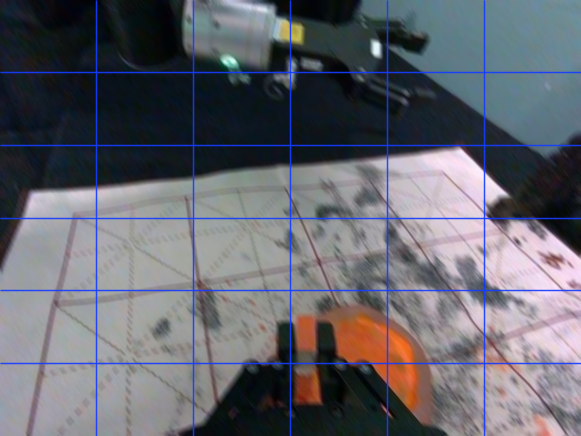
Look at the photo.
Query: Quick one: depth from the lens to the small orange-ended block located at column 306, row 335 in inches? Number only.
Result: 6.1
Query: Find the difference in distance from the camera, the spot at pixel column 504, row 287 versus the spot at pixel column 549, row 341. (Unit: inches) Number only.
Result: 1.6
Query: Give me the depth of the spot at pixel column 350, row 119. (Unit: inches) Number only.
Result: 19.5
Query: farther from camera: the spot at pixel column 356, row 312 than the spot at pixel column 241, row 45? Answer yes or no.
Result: no
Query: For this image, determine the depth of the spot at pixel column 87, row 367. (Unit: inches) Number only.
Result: 8.7
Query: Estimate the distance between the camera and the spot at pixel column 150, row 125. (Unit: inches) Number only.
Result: 16.9
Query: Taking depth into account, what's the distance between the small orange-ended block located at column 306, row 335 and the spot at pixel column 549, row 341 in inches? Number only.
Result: 8.4
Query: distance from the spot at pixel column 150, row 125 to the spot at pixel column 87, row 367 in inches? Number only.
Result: 11.7
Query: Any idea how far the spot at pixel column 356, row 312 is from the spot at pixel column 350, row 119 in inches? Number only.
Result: 12.6
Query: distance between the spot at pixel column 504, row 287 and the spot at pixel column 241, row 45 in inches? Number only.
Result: 12.0
